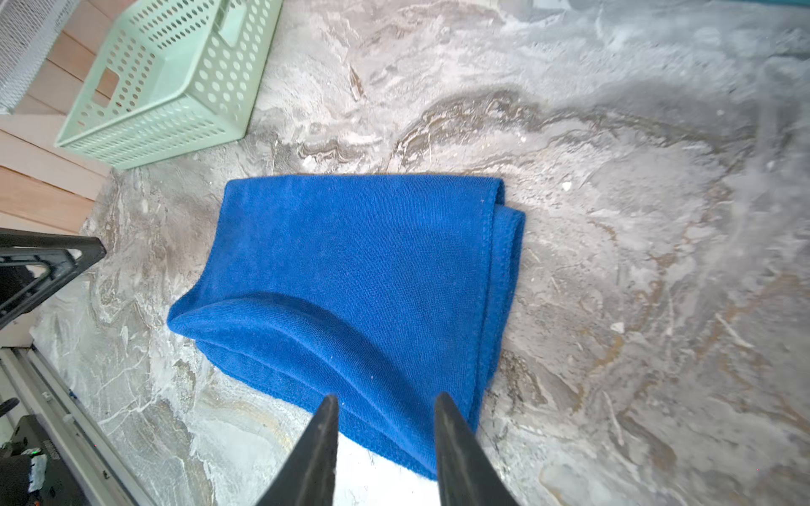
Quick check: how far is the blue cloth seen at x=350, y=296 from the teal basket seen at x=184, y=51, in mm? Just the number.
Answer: 598
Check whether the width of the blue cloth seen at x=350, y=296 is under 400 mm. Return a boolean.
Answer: true
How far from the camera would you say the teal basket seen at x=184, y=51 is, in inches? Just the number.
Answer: 20.7
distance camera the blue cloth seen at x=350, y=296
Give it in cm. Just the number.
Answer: 22.2
